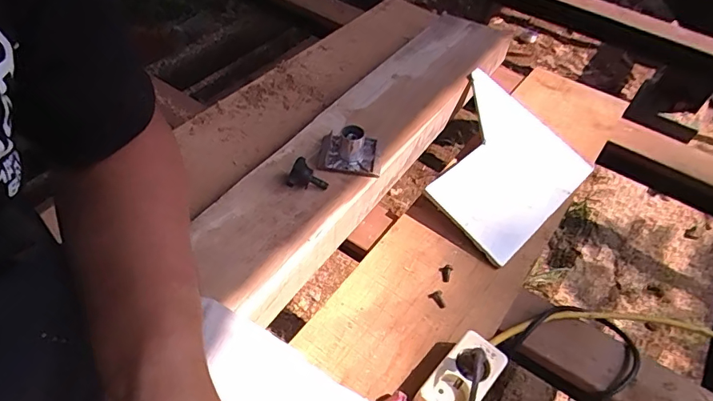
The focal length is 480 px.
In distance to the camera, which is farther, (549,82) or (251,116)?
(549,82)

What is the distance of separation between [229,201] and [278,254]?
11.6cm

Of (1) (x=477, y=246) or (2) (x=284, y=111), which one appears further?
(2) (x=284, y=111)

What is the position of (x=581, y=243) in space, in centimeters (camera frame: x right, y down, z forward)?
(97.7, 18.9, 217.0)

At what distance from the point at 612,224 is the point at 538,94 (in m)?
1.603

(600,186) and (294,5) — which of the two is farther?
(600,186)

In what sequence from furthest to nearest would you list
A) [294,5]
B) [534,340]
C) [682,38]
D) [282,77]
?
[682,38] > [294,5] > [282,77] > [534,340]

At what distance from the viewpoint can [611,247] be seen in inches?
85.61

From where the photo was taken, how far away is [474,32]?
1.040 metres

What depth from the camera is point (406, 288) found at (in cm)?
64.8

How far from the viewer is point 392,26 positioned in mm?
1106

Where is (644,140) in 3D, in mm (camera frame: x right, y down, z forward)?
(566, -118, 992)

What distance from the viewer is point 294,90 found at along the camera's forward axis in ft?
3.004

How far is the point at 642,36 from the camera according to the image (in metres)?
1.411

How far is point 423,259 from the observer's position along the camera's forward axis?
2.266 ft

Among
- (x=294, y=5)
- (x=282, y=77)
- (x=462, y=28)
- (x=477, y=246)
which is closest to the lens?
(x=477, y=246)

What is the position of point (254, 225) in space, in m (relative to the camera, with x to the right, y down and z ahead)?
(-0.132, 0.032, 0.612)

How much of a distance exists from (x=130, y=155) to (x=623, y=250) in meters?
2.324

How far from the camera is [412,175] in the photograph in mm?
2294

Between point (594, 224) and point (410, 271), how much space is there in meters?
1.881

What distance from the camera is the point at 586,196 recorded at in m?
2.439

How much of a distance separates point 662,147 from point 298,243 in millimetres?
769

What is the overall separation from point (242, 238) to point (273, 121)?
317 millimetres
